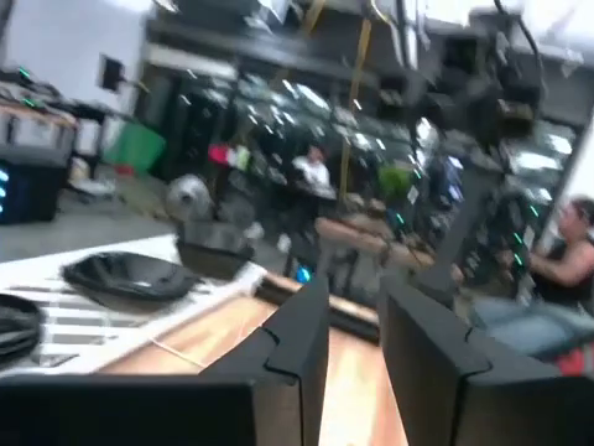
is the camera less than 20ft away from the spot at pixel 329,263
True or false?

true

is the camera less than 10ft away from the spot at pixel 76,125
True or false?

false

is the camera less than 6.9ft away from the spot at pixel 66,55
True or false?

false

